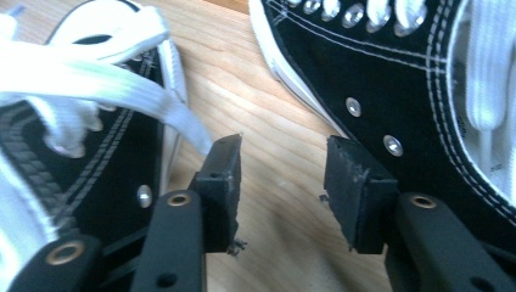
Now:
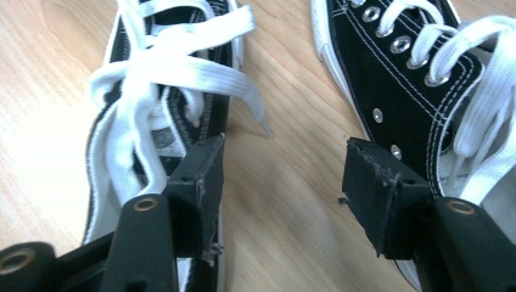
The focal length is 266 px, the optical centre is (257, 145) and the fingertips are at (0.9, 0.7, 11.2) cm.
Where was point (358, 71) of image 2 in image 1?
[316, 67]
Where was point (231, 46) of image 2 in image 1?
[163, 76]
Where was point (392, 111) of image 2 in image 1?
[369, 91]
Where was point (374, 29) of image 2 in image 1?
[319, 16]
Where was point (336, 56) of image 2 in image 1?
[289, 63]
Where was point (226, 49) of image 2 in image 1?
[156, 78]
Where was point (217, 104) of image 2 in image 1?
[136, 136]
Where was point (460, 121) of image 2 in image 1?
[465, 77]
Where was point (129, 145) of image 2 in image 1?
out of view
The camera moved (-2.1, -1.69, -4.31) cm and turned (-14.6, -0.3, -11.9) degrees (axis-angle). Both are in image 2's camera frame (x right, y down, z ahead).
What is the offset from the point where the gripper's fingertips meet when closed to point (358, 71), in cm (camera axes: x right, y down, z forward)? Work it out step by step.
Match in image 1: (316, 67)
Lens distortion: small
Corrected for the turn = (316, 67) rotated by (14.6, 0.3, 11.9) degrees = (348, 2)
Shift in y = 2 - 71 = -69 px
Pixels from centre = 2 - 145 = -143 px
Depth = (focal length * move down - pixels from centre * move ahead) / shift = (266 * (-1.69) - (-143) * (-4.31)) / (-69) = (-449.54 - 616.33) / (-69) = -1065.87 / (-69) = 15.4 cm
Right of the camera = (x - centre x) * depth / focal length = (358 - 257) * 15.4 / 266 = 5.8 cm
Down from the camera = (y - centre y) * depth / focal length = (71 - 145) * 15.4 / 266 = -4.3 cm
Offset = (right, down, depth) - fingertips = (5.8, -4.3, 15.4) - (0.9, 0.7, 11.2) = (4.9, -5.0, 4.2) cm
Between the fingers? no
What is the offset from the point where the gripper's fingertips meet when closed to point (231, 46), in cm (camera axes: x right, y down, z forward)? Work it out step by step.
Match in image 1: (163, 76)
Lens distortion: small
Corrected for the turn = (163, 76) rotated by (14.6, 0.3, 11.9) degrees = (179, -24)
Shift in y = -24 - 46 = -70 px
Pixels from centre = -24 - 145 = -169 px
Depth = (focal length * move down - pixels from centre * move ahead) / shift = (266 * (-1.69) - (-169) * (-4.31)) / (-70) = (-449.54 - 728.39) / (-70) = -1177.93 / (-70) = 16.8 cm
Right of the camera = (x - centre x) * depth / focal length = (231 - 257) * 16.8 / 266 = -1.6 cm
Down from the camera = (y - centre y) * depth / focal length = (46 - 145) * 16.8 / 266 = -6.3 cm
Offset = (right, down, depth) - fingertips = (-1.6, -6.3, 16.8) - (0.9, 0.7, 11.2) = (-2.5, -7.0, 5.6) cm
Between the fingers? no
